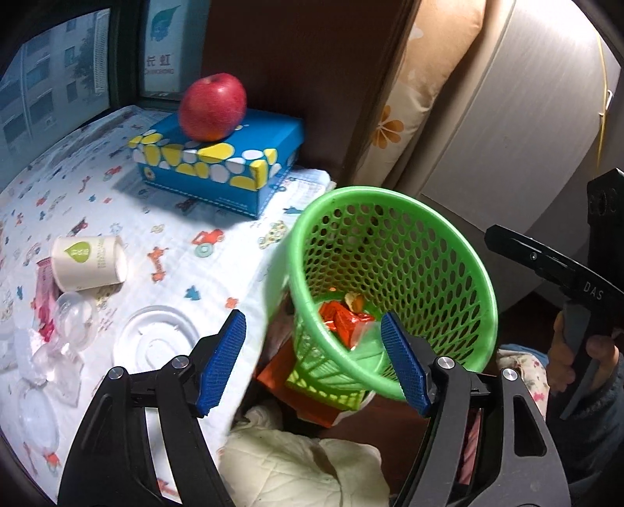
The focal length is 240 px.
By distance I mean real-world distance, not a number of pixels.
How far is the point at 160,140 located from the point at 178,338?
248mm

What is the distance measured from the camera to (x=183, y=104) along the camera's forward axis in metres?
0.207

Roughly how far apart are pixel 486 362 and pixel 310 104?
407mm

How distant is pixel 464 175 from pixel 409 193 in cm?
19.7

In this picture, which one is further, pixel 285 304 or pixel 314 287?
pixel 314 287

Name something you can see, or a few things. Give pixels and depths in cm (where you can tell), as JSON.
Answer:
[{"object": "blue spotted cardboard box", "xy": [218, 167], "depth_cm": 24.1}, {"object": "red apple", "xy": [213, 106], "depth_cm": 21.1}, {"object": "tipped white paper cup", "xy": [89, 263]}]

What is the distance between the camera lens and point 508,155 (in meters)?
0.406

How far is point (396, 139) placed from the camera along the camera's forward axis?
58.4 cm

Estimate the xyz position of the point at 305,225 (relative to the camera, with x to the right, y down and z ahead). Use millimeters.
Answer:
(-8, -27, 242)

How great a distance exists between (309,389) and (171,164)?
1.312ft

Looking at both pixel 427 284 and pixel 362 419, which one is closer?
pixel 427 284

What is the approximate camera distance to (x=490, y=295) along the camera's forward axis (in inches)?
9.77

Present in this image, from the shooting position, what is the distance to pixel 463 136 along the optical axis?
0.439 metres

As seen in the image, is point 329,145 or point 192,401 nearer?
point 192,401

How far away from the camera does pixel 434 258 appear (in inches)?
13.36

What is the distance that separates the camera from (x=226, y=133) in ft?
0.814

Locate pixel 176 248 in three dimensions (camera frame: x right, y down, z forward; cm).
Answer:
(-16.4, -0.5, 25.4)

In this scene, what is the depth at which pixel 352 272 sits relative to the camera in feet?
1.410
